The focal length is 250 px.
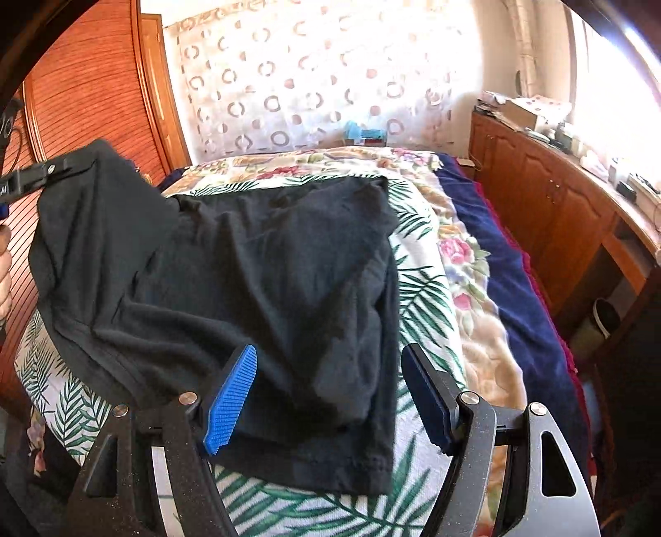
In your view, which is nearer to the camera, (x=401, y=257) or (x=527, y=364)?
(x=401, y=257)

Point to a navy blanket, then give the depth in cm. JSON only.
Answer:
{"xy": [507, 289], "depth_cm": 51.5}

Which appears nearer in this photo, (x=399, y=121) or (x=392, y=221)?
(x=392, y=221)

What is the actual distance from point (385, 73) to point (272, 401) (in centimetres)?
207.8

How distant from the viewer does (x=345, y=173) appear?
3.326 feet

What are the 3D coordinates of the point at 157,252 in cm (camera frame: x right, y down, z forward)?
(-22.9, -4.0, 28.7)

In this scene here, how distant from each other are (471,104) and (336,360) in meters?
2.226

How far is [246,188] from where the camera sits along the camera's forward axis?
41.2cm

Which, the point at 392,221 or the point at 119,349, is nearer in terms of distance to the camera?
the point at 119,349

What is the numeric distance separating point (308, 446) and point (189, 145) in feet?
8.348

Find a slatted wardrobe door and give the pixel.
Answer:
(91, 82)

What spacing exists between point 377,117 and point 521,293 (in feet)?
5.682

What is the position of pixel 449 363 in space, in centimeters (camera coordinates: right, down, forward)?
(9.0, 6.0, 17.0)

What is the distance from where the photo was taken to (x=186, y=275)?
9.60 inches

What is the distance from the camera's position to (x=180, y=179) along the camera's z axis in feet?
3.589

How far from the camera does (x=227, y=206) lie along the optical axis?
0.341 meters

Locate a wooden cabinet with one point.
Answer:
(557,198)

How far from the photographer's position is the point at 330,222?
277mm

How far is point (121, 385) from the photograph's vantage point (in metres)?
0.153

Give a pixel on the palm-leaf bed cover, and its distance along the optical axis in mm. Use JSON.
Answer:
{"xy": [422, 289], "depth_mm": 222}

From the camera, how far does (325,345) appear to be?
0.546 feet

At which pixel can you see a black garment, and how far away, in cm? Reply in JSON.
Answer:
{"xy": [268, 268], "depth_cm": 23.9}
